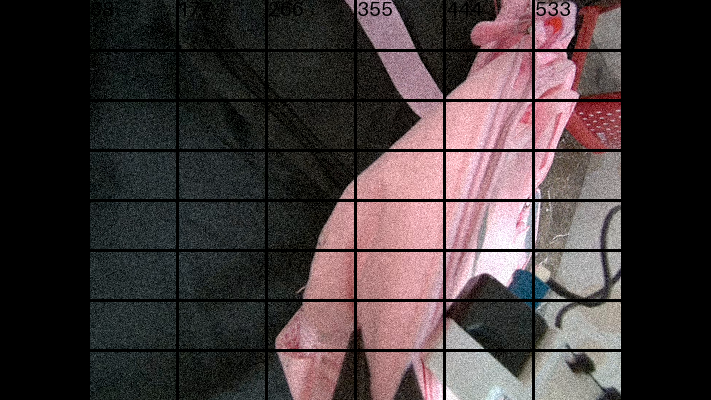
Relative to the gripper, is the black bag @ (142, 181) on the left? Yes.
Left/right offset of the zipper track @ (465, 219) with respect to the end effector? Right by 2.8 cm.
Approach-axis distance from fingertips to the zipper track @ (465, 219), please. About 0.5 cm.
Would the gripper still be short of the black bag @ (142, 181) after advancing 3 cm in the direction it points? Yes.
